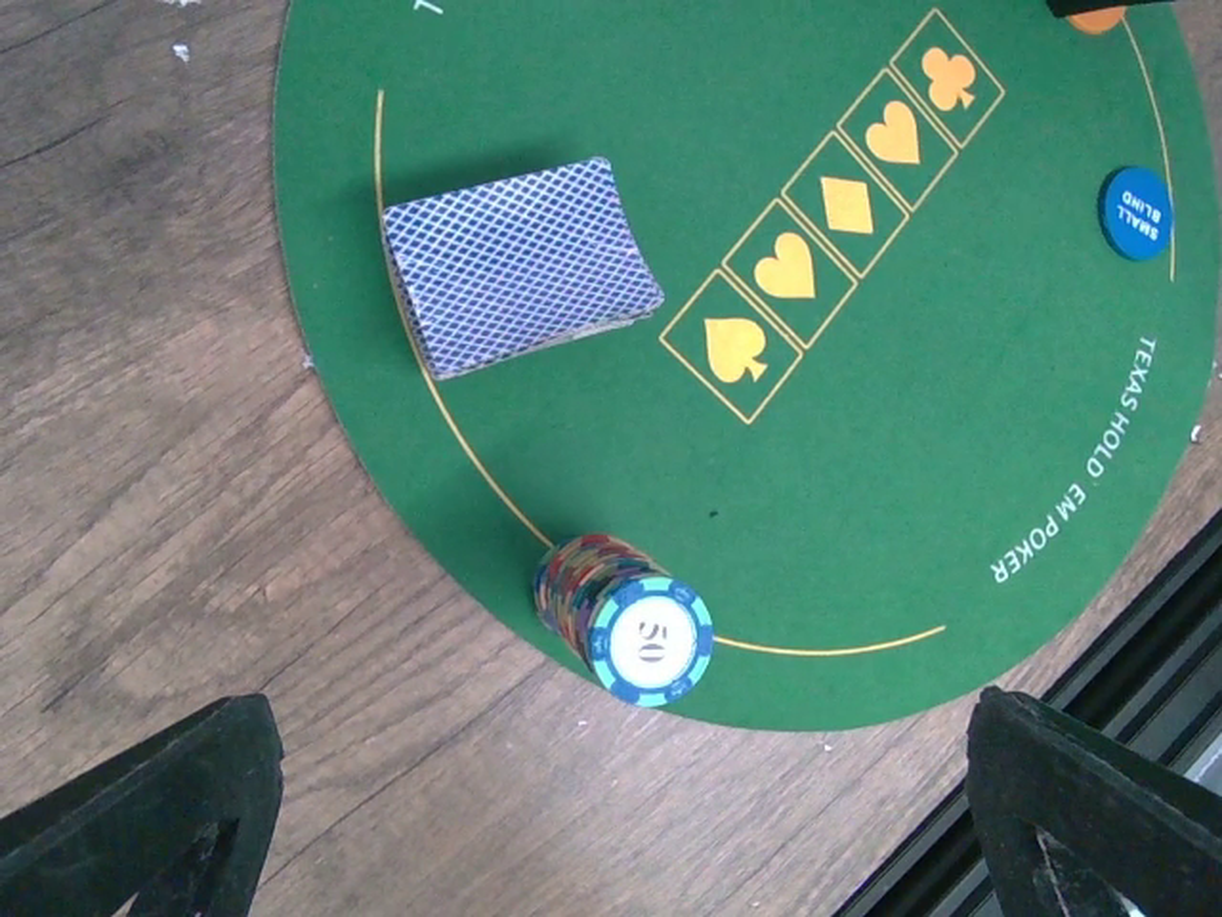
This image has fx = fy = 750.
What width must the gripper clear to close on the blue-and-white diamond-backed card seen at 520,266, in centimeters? 6.1 centimeters
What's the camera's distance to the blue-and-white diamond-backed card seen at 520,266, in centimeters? 26.9 centimeters
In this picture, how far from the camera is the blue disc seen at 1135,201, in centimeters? 39.6 centimeters
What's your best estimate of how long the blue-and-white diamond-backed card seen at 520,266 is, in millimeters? 86 millimeters
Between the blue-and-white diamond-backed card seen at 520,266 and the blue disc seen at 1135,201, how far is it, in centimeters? 34.4 centimeters
